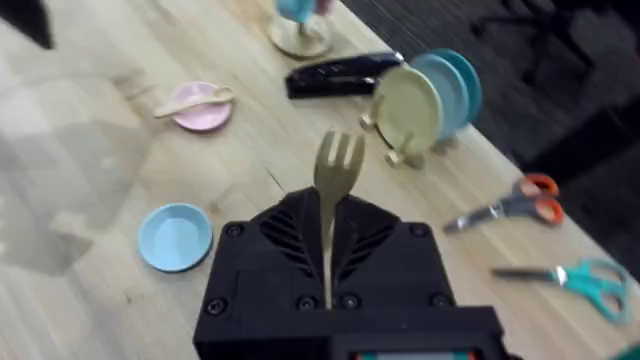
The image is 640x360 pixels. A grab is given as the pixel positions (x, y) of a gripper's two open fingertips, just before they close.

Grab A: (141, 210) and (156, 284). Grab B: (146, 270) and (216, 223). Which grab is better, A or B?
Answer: B

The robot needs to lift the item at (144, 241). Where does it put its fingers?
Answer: [[139, 259], [213, 218]]

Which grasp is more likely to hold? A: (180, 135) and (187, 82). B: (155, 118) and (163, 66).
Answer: A

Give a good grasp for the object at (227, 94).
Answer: [[167, 102], [233, 114]]

